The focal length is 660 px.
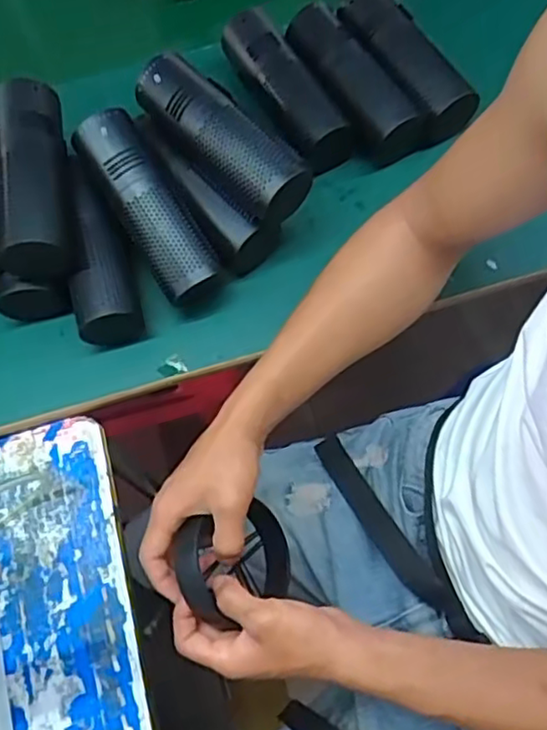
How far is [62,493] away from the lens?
54.0 cm

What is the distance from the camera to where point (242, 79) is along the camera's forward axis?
638 mm

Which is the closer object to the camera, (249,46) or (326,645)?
(326,645)

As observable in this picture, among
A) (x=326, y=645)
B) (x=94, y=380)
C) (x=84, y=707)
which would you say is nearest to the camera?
(x=326, y=645)

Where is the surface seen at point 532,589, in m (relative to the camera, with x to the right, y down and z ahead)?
(0.178, 0.154, 0.448)

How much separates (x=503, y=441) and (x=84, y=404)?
1.106ft

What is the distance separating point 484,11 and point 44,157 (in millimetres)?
509

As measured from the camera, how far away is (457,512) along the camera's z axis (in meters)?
0.492

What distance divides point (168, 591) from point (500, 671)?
9.35 inches

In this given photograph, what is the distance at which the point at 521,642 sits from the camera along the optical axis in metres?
0.483

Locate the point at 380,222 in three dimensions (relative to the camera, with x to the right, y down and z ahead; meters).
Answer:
(0.085, -0.112, 0.522)

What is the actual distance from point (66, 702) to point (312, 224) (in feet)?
1.446

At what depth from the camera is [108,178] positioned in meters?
0.531

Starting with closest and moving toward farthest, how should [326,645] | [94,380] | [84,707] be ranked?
[326,645] < [84,707] < [94,380]

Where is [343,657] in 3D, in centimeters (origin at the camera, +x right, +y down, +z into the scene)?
(4.7, 19.6, 43.6)

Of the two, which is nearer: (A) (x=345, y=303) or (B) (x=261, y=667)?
(B) (x=261, y=667)

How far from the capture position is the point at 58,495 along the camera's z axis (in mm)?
540

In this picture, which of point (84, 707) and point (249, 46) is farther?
point (249, 46)

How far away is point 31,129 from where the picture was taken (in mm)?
524

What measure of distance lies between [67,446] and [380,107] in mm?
401

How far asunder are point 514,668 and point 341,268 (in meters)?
0.310

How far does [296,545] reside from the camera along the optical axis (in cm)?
62.2

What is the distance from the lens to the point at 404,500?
0.576 meters
